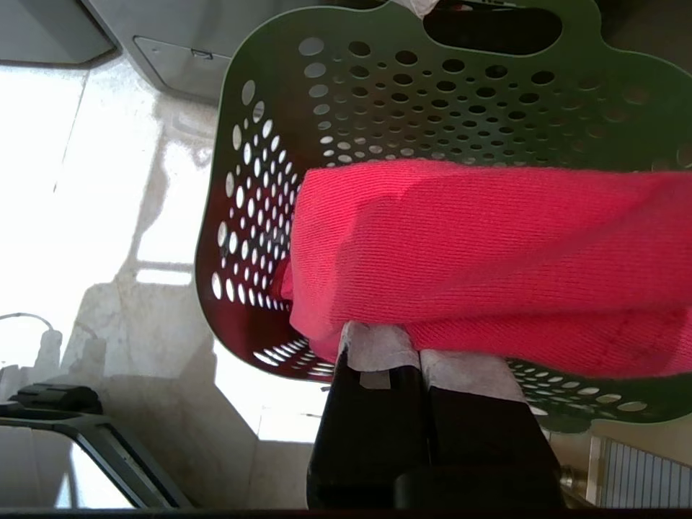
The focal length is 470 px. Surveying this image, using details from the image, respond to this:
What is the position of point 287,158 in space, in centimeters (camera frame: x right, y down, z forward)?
(-5.9, -10.2, 47.8)

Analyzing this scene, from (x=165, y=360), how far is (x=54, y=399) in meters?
0.129

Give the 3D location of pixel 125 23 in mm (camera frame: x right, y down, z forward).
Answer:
(-231, -248, 500)

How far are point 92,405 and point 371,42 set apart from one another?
503 millimetres

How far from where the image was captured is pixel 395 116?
1.547ft

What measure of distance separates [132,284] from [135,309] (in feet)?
0.109

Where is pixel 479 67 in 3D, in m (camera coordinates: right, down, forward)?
(0.112, -0.161, 0.389)

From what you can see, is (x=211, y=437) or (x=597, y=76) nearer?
(x=597, y=76)

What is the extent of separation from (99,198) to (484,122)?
505mm

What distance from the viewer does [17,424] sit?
0.365 meters

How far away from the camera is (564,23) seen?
332 mm

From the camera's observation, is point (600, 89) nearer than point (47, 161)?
Yes

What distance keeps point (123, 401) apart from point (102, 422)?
0.204 m

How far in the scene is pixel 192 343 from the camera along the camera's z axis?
609 mm

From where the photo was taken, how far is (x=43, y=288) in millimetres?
619

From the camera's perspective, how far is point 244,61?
1.170ft

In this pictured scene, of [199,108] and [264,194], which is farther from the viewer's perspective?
[199,108]

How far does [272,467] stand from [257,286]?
0.919 feet

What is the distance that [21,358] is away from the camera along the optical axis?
60.3 cm

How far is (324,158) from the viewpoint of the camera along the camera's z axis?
1.748 ft

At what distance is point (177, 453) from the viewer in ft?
1.918
